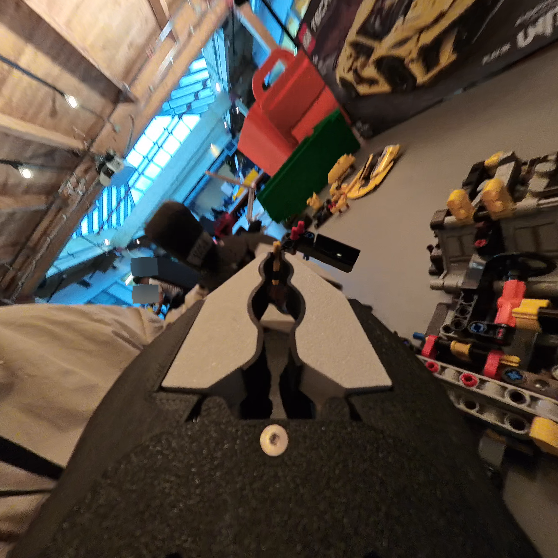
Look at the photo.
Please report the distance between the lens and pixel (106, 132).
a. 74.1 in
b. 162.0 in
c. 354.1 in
b
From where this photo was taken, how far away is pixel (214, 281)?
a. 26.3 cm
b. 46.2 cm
a
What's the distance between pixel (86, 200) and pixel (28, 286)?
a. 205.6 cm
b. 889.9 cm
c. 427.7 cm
a
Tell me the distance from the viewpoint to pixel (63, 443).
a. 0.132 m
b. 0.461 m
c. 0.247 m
c
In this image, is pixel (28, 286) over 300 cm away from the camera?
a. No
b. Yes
b
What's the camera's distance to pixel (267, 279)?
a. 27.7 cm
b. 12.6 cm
b
